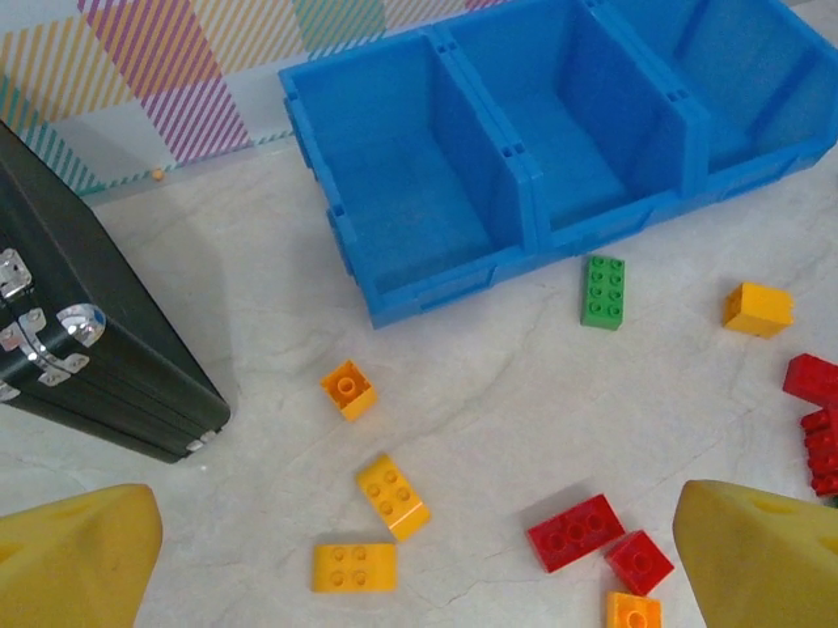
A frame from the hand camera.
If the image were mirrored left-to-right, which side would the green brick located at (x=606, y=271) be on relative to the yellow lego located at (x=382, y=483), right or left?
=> left
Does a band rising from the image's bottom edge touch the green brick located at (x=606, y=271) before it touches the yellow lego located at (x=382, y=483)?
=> no
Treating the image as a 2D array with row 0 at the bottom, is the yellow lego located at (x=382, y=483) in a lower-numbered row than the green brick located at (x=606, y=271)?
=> yes
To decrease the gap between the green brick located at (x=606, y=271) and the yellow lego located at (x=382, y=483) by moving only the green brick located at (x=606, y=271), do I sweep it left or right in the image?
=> left
